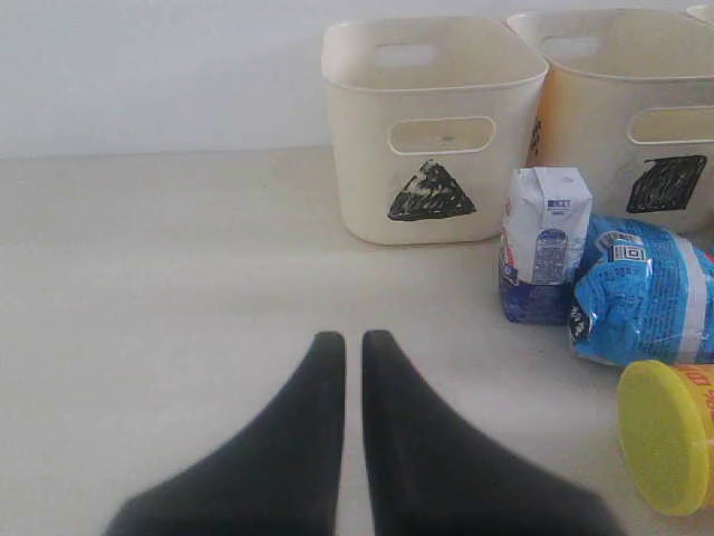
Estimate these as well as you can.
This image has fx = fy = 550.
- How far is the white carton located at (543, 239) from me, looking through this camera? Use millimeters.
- It's roughly 342 millimeters from the lens.
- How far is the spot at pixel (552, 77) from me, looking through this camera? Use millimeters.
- It's roughly 443 millimeters from the lens.
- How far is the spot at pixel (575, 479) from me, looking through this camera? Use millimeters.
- It's roughly 293 millimeters from the lens.
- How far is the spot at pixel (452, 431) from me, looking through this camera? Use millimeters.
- It's roughly 76 millimeters from the lens.
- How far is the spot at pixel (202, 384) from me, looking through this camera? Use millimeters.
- It's roughly 360 millimeters from the lens.
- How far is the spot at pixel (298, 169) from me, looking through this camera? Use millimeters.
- It's roughly 638 millimeters from the lens.
